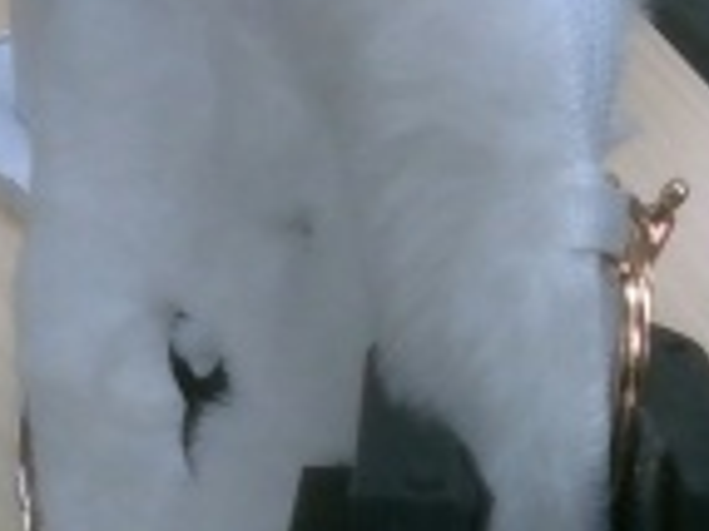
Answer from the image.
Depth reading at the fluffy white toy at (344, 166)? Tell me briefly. Around 9.9 centimetres.
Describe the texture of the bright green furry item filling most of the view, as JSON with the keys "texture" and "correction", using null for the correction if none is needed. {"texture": "soft and fluffy", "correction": "the furry item is white, not bright green"}
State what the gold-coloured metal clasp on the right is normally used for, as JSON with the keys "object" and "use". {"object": "gold-coloured metal clasp", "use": "holding a bag or purse closed"}
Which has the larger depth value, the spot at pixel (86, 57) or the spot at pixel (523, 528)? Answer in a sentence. I'd go with the spot at pixel (86, 57).
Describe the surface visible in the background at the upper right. It is a light tan surface that looks like pale wood.
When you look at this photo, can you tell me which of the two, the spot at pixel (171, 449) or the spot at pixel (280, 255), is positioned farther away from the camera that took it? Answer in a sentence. That's the spot at pixel (171, 449).
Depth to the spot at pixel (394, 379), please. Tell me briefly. Around 9.2 centimetres.
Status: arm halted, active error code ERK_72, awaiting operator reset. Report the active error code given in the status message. The active error code is ERK_72.
